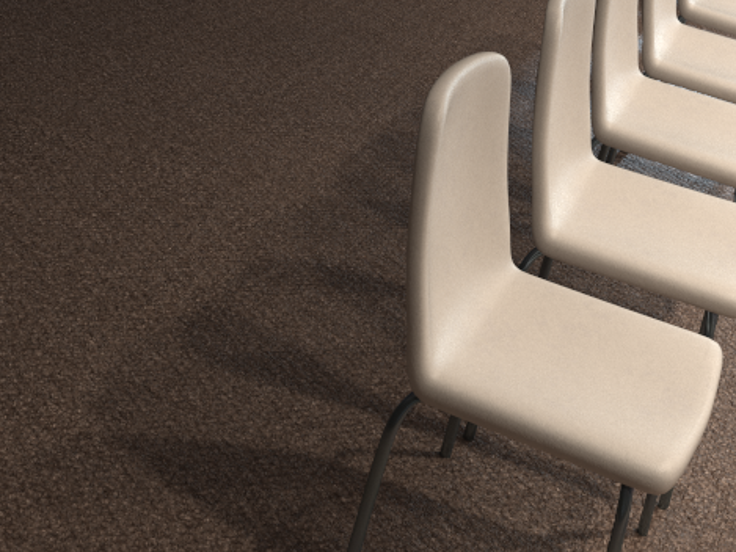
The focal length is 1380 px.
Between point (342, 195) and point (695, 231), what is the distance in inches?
45.4

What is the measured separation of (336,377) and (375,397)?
10 cm

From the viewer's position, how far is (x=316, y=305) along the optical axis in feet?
10.5

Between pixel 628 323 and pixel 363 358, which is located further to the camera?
pixel 363 358

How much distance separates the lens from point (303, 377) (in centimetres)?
296

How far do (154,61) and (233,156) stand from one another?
631 millimetres

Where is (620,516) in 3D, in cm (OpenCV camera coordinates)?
(38, 36, 210)

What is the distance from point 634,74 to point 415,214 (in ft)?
5.22

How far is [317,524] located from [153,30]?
2317 millimetres

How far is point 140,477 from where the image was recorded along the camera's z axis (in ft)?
8.59

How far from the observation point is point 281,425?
2809 millimetres

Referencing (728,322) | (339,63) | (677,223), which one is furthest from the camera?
(339,63)

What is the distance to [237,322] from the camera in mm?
3095

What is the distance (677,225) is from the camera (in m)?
2.83

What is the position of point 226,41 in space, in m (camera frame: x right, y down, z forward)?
(-0.46, -0.76, 4.48)

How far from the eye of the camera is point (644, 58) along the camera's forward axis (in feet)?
11.9

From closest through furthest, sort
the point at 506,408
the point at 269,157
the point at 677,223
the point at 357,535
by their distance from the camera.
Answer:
1. the point at 506,408
2. the point at 357,535
3. the point at 677,223
4. the point at 269,157

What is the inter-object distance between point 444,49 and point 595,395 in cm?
273

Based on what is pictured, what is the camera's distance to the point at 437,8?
5.14 m

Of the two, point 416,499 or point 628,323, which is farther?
point 416,499

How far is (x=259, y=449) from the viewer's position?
274 cm

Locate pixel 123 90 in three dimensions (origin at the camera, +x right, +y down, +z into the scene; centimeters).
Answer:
(-70, -54, 403)

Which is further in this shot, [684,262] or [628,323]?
[684,262]
